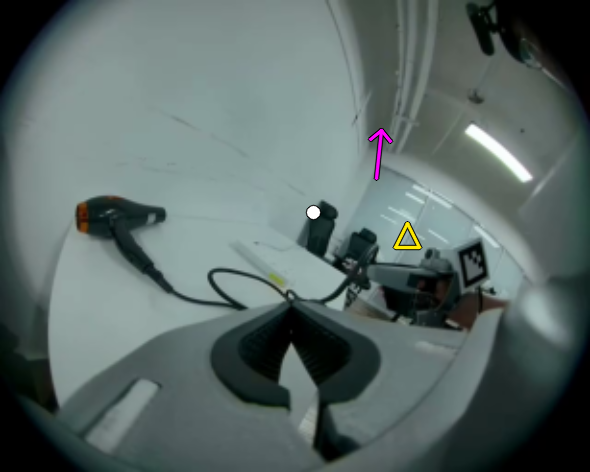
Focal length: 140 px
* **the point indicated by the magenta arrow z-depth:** 214.0 centimeters
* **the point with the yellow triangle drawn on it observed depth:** 207.4 centimeters
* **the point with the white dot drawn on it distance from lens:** 151.8 centimeters
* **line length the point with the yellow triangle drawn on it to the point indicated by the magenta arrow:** 214.4 centimeters
